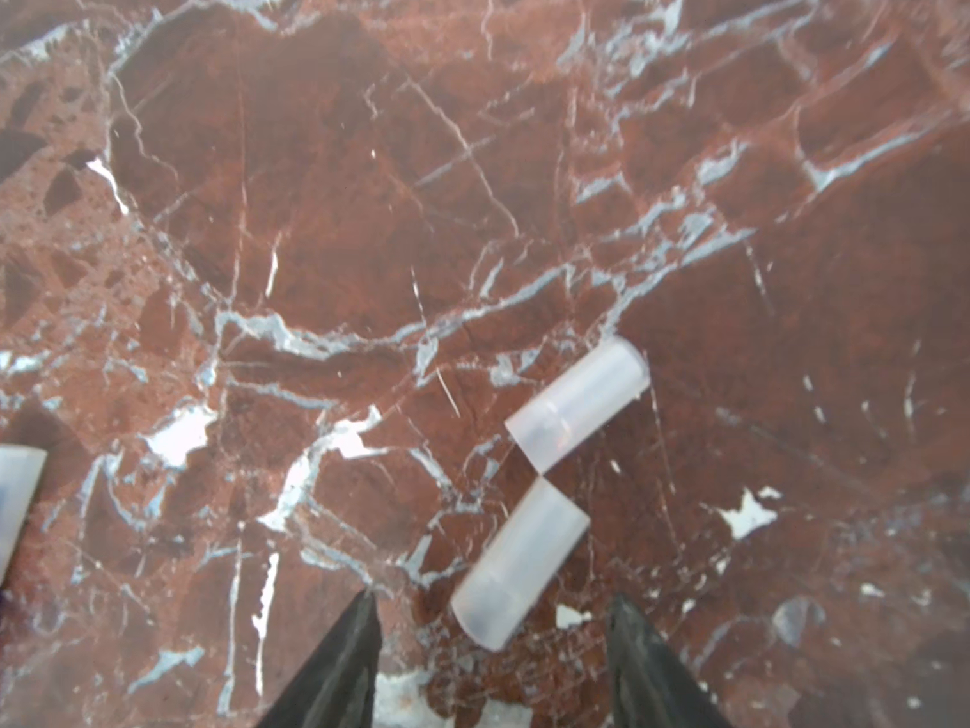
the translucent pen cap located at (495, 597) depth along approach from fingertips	9 mm.
